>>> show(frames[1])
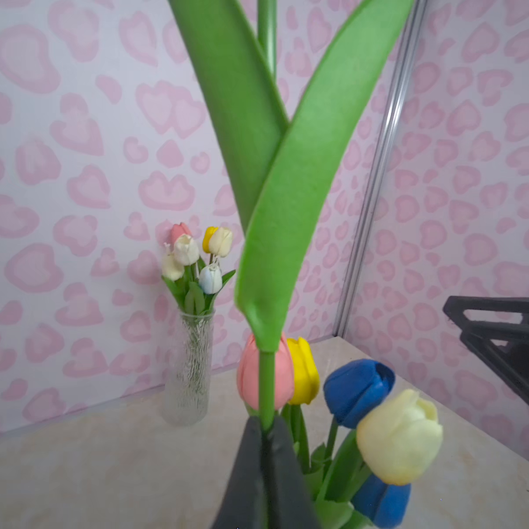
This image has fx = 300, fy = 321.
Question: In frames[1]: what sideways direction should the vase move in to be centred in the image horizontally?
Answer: Right.

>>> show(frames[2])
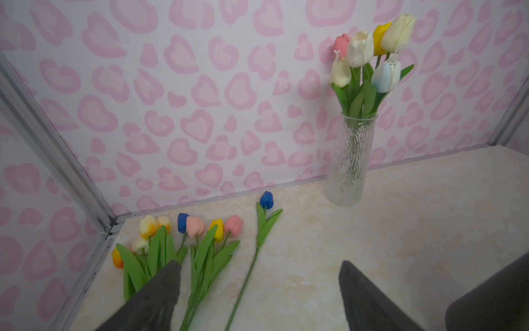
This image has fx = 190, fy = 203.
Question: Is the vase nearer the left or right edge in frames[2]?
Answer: Right.

